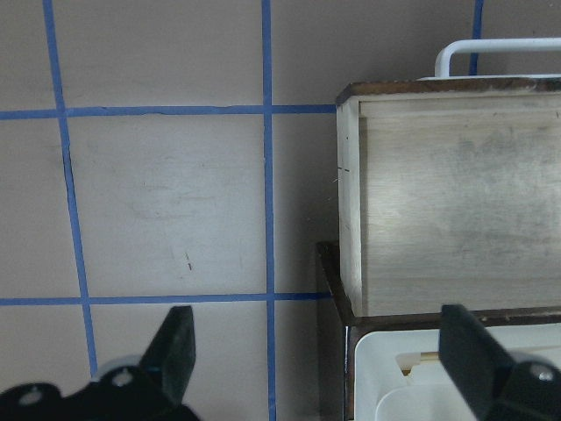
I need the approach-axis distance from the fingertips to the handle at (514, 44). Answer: Approximately 266 millimeters
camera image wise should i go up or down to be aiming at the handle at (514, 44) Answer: Up
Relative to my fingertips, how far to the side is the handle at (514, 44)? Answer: Right: 197 millimeters
